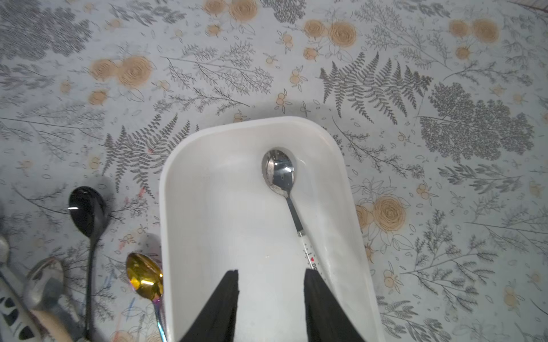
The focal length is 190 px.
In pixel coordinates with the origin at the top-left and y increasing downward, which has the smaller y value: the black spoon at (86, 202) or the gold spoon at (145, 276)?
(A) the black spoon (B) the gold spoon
A

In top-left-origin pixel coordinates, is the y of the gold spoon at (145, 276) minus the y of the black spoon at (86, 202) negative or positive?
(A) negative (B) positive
B

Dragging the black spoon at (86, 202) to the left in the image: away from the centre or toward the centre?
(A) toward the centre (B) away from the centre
B

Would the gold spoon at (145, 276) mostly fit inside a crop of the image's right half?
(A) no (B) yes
A

